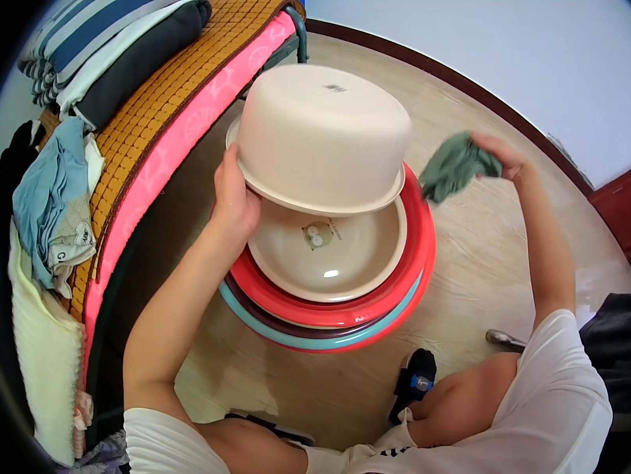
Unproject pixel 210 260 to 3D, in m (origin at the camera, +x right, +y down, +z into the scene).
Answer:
(-0.130, 0.028, 0.277)

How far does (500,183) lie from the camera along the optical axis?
0.816 m

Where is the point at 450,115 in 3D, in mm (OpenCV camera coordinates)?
(636, -592, 928)

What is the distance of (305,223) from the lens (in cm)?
60.5

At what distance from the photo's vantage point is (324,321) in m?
0.386

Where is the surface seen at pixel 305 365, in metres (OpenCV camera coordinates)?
(-0.037, 0.379, 0.644)

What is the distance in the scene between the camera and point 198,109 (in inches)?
12.50

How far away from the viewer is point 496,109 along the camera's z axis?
92.1 centimetres

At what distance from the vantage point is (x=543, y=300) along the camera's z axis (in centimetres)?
24.8

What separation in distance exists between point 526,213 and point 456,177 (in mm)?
155

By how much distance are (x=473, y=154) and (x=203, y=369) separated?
91.9 centimetres

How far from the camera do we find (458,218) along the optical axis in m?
0.767

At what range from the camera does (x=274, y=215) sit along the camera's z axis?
0.606 metres

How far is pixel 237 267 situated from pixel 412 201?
0.376 m

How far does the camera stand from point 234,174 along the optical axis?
0.999 feet
